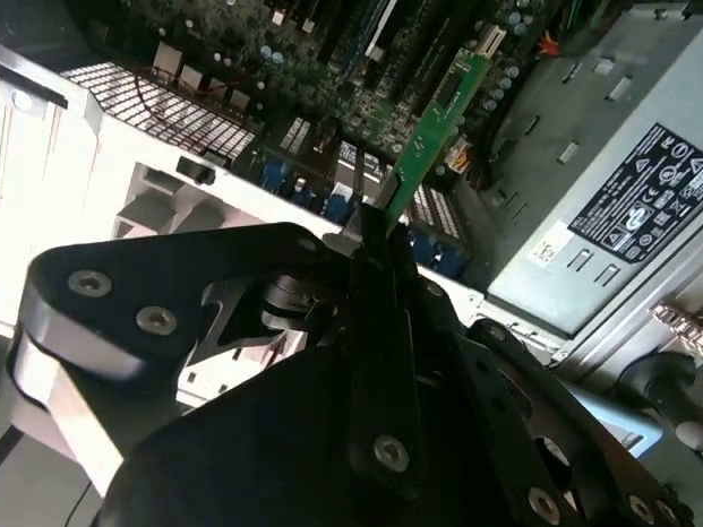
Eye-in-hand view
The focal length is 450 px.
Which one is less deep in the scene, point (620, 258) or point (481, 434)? Point (481, 434).
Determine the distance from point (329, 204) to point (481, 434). 20.6cm.
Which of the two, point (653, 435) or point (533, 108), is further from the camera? Point (653, 435).
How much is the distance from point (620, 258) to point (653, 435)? 38.4cm.
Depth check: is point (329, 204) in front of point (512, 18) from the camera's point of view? Yes.
